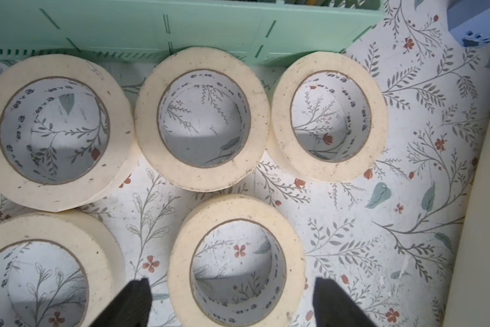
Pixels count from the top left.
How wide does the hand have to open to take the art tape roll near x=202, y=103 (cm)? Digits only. 11.2
